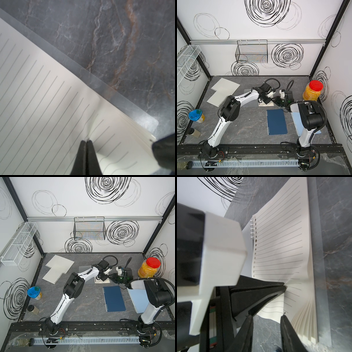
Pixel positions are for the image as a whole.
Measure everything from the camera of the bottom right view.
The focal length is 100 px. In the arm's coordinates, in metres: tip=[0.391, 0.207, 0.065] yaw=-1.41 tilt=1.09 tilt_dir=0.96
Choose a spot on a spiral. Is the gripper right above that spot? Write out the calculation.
Spiral: at (252, 228)
Where the gripper would land: (301, 311)
Gap right in the image ~ -0.125 m
Gap up in the image ~ 0.164 m
Image right, in the arm's axes = (cos(yaw), sin(yaw)) = (cos(-1.41), sin(-1.41)) = (0.160, -0.987)
Image up, in the arm's axes = (-sin(yaw), cos(yaw)) = (0.987, 0.160)
Move = gap right * image right + gap up * image up = -0.125 * (0.160, -0.987) + 0.164 * (0.987, 0.160) = (0.142, 0.150) m
New position = tip + move = (0.391, 0.207) + (0.142, 0.150) = (0.533, 0.357) m
Length of the move = sqrt(0.142**2 + 0.150**2) = 0.207 m
Lined up (within 0.02 m)? 0.207 >= 0.02, so no
